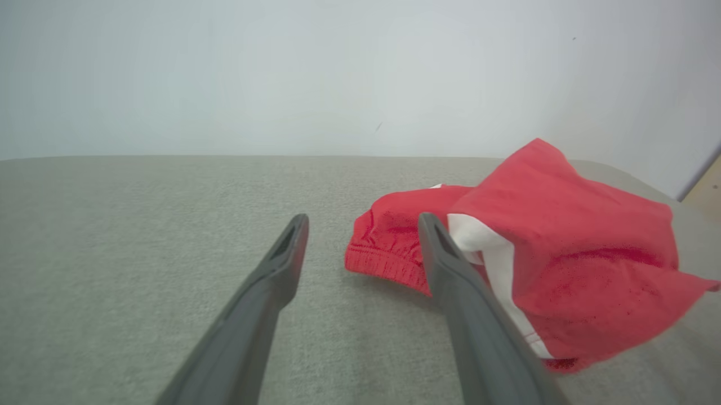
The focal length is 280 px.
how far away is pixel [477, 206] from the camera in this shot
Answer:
17.0 centimeters
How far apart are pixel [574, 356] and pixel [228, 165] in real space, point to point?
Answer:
36.5 centimeters
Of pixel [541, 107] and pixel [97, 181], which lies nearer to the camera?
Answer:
pixel [97, 181]
